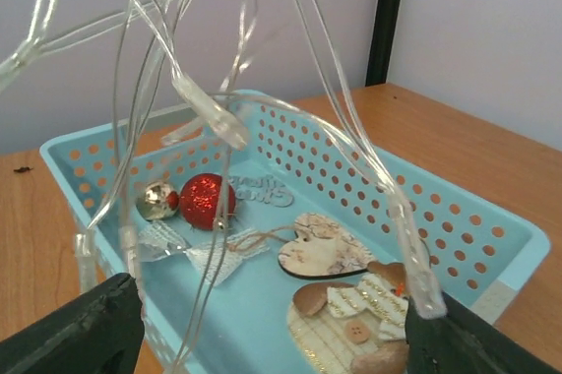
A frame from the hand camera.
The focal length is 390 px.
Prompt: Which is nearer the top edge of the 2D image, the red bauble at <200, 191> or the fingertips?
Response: The red bauble at <200, 191>

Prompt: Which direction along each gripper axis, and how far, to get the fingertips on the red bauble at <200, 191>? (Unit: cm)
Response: 6.3 centimeters to the left, then 9.5 centimeters down, then 20.2 centimeters forward

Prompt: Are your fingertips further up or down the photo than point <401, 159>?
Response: Down

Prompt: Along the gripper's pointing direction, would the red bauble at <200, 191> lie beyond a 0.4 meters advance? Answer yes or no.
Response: No

